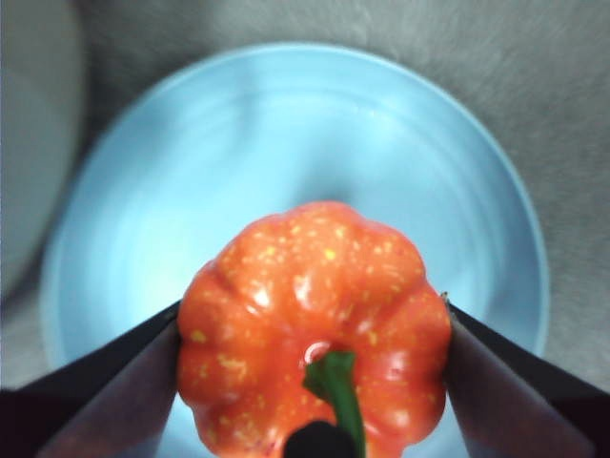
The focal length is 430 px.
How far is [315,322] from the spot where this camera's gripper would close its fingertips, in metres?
0.034

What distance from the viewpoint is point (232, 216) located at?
202 millimetres

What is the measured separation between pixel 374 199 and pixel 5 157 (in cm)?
14.1

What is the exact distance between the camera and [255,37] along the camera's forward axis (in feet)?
0.691

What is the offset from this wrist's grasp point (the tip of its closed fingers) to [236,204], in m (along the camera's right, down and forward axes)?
(-0.036, -0.037, 0.069)

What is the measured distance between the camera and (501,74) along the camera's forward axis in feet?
0.674

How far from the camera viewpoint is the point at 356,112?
19.7 cm

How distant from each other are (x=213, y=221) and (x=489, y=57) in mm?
153

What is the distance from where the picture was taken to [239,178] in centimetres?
20.4

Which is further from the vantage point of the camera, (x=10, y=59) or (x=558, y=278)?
(x=558, y=278)

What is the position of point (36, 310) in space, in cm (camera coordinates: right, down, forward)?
(-13.0, 3.9, 20.4)

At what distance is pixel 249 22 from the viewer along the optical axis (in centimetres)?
21.2

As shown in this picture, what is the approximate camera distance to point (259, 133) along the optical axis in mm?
203

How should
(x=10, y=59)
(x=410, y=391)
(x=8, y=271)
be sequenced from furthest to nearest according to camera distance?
(x=8, y=271) > (x=10, y=59) > (x=410, y=391)

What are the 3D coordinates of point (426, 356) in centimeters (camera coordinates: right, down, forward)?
(2.7, 3.1, 10.3)

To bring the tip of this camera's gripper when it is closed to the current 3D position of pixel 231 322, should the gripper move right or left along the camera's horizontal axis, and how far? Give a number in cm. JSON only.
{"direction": "left", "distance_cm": 1.9}

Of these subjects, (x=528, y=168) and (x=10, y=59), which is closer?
(x=10, y=59)

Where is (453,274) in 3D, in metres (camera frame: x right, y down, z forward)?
(0.064, 0.021, 0.195)

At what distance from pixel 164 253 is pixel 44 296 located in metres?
0.061

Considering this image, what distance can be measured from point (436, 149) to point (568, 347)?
10.8 centimetres

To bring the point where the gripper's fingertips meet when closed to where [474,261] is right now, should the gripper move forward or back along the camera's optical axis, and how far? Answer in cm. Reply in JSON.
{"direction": "forward", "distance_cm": 6.0}

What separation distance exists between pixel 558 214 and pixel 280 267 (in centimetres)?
15.6

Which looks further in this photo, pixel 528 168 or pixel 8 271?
pixel 528 168

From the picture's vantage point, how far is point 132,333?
0.342 ft

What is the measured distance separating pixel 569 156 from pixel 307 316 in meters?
0.167

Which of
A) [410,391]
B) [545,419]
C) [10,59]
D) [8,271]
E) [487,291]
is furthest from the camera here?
[487,291]

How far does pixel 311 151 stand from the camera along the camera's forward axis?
20.3cm
